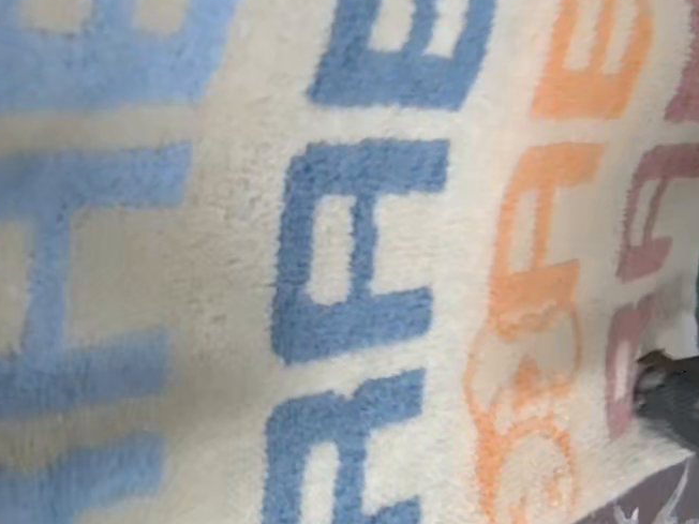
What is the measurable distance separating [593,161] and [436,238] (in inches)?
2.29

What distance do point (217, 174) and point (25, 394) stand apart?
42 mm

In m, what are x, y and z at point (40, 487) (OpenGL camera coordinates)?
(-0.043, -0.030, -0.095)

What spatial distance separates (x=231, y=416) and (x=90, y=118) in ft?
0.173

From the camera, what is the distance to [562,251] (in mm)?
194

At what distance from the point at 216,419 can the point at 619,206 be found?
0.432 feet

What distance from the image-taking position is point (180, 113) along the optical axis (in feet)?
0.331

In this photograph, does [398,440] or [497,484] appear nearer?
[398,440]

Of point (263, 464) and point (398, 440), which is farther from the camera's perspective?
point (398, 440)

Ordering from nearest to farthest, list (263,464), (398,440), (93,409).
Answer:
(93,409) → (263,464) → (398,440)

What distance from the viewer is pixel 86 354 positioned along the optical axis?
97mm

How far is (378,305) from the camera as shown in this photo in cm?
14.3

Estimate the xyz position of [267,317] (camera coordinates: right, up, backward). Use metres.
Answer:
(-0.014, -0.009, -0.122)

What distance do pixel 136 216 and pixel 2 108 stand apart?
0.083ft

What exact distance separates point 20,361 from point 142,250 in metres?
0.023

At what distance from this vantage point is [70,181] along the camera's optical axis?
0.297 ft

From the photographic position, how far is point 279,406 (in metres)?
0.128

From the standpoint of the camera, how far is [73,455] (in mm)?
98

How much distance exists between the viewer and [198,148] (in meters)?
0.105

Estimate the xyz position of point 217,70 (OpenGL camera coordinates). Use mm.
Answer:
(-19, 26, -103)

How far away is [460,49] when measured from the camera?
14.3 centimetres

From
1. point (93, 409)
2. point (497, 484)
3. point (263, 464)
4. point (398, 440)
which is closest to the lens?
point (93, 409)
